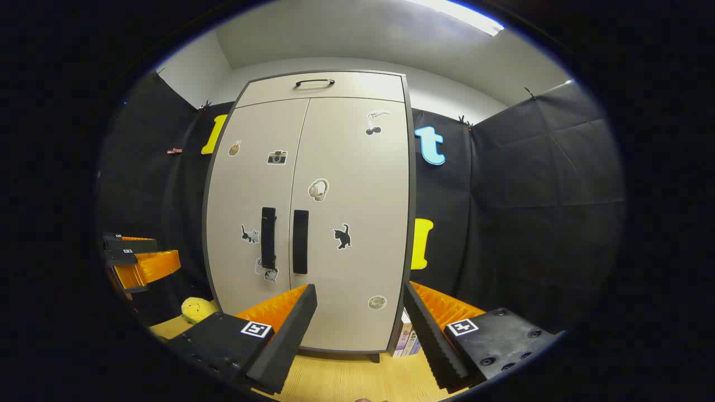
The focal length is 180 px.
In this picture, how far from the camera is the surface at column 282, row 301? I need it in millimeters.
106 millimeters.

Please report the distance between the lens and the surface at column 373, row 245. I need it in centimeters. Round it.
35 centimeters.

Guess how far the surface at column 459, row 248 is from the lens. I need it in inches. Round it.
33 inches.

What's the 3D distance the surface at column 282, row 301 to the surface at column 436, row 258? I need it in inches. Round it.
35 inches.

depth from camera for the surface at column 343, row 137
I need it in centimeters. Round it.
37 centimeters.

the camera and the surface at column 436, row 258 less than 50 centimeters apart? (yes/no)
No.

